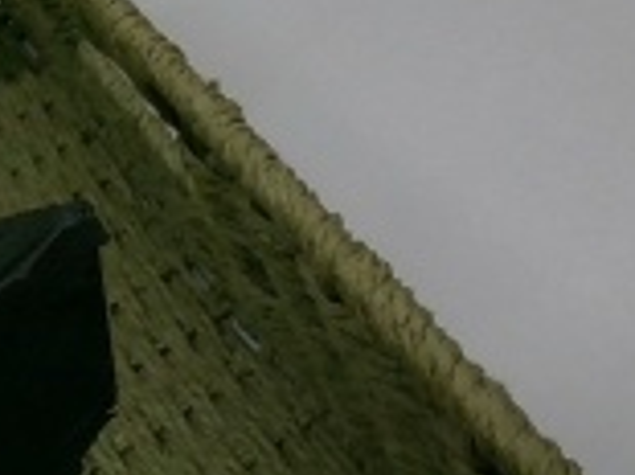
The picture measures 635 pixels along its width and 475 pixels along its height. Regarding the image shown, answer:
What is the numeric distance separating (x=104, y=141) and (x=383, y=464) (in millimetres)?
175

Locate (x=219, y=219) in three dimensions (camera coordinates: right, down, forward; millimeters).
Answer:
(-18, -4, 176)

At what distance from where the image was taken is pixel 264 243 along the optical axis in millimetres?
144

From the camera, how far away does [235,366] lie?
9.73 inches

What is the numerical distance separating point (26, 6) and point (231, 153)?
182 millimetres

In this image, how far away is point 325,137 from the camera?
0.303m

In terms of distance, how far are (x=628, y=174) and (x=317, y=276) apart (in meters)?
0.180

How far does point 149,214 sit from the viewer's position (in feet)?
0.956

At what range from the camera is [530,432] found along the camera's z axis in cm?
9.0

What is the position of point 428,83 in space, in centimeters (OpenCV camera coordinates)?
(4.0, -5.4, 31.2)

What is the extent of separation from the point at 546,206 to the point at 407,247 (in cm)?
4.5

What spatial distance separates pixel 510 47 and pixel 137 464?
19.0 cm

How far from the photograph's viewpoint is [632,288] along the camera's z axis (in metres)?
0.239

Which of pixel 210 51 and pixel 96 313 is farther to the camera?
pixel 210 51

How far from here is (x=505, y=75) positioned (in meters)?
0.308

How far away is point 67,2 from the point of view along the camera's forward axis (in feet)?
0.571

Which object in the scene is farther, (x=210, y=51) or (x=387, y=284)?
(x=210, y=51)

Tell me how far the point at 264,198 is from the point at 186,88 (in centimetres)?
2.8

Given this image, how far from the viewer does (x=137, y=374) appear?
251mm

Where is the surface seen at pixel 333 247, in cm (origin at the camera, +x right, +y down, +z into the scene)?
(0.2, 0.1, 11.2)
